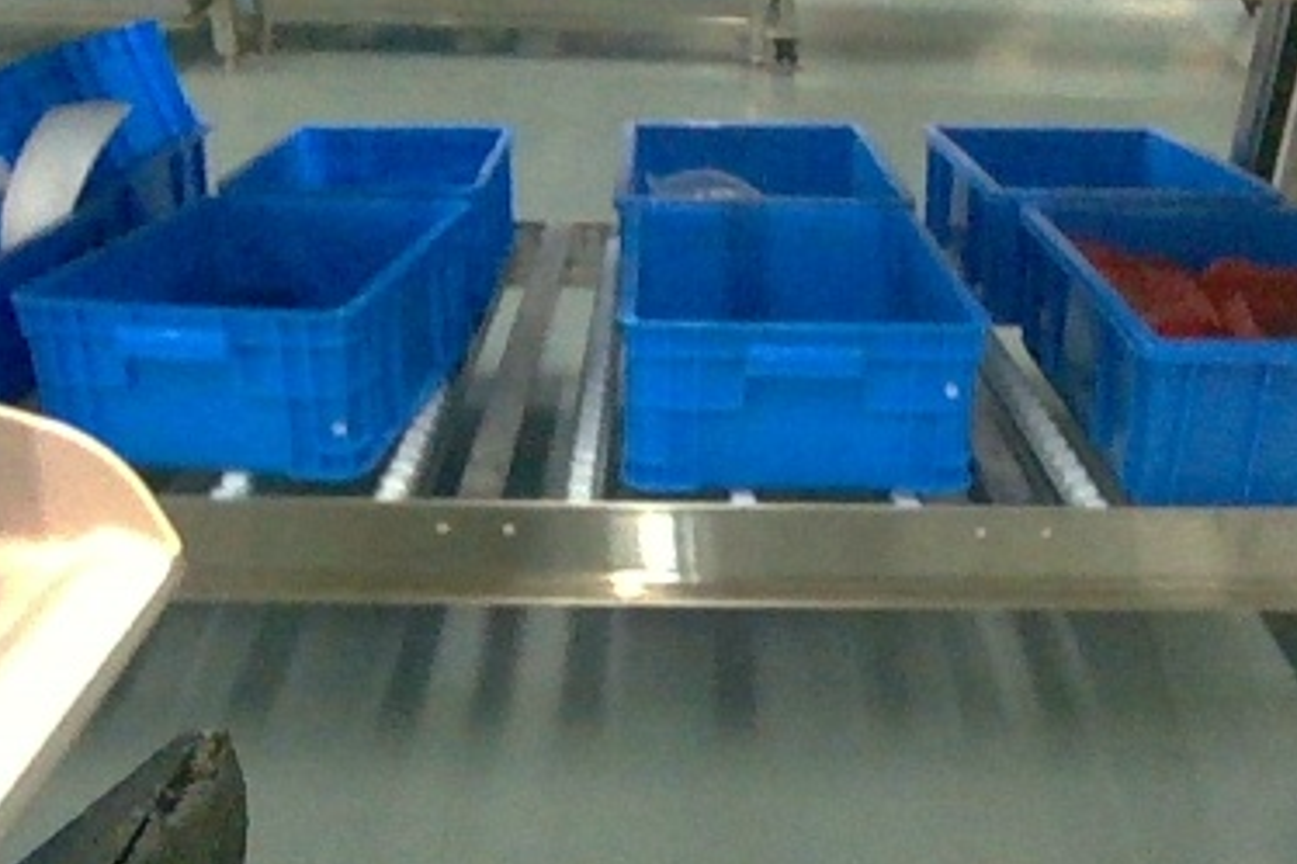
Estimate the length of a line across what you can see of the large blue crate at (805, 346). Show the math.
Physical size ~ 31.6 cm
Edges: (625, 346), (983, 346)
Apparent size = 983 - 625 = 358 px
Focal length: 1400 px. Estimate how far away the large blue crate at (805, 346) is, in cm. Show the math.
Depth = focal length * physical size / apparent size = 1400 * 31.6 / 358 = 123.6 cm
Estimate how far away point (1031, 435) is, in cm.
129.2
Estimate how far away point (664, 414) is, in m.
1.276
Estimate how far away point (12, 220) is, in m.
1.491
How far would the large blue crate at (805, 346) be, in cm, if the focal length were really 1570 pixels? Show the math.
Depth = focal length * physical size / apparent size = 1570 * 31.6 / 358 = 138.6 cm
